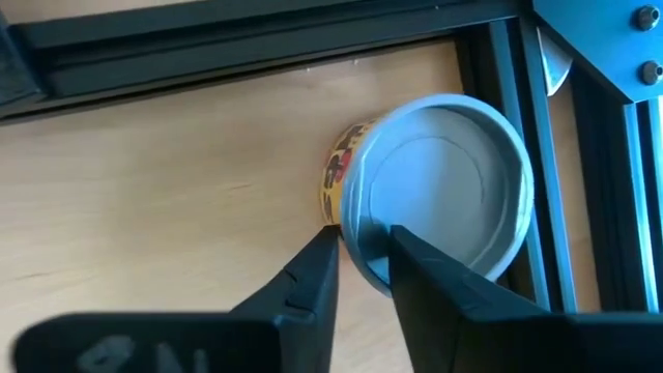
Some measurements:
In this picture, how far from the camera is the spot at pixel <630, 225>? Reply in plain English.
The image puts the spot at pixel <630, 225> at a depth of 14.5 centimeters.
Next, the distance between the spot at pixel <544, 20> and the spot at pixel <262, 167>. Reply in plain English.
From the spot at pixel <544, 20> to the spot at pixel <262, 167> it is 11.3 centimeters.
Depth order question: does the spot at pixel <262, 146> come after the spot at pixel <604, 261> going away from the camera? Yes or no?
no
